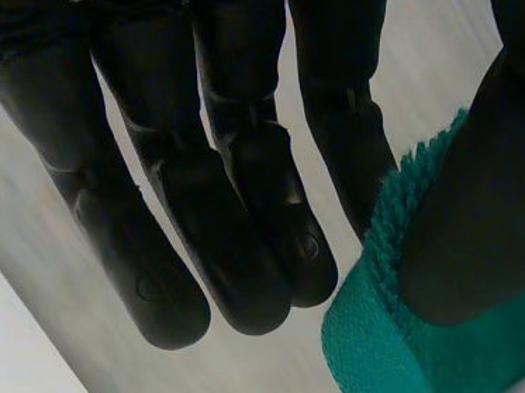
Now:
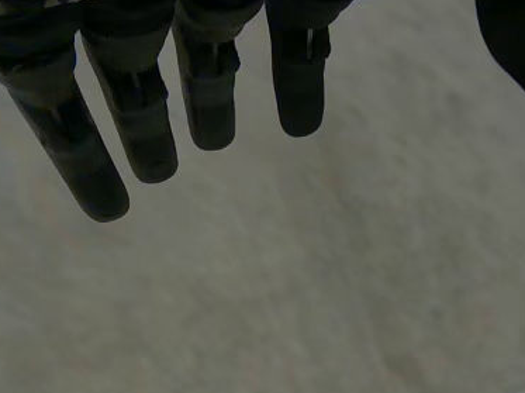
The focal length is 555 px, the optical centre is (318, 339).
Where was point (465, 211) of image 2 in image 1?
out of view
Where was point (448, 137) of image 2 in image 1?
out of view
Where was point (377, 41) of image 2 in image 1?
out of view
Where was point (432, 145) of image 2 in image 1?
out of view
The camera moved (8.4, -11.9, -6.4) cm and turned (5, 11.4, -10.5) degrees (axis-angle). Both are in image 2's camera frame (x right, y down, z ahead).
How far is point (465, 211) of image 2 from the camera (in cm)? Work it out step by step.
Same point in image 1: out of view, so can't triangulate
Depth by eye ≈ 71.7 cm
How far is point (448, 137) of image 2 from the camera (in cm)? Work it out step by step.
Same point in image 1: out of view, so can't triangulate
Depth by eye ≈ 70.0 cm
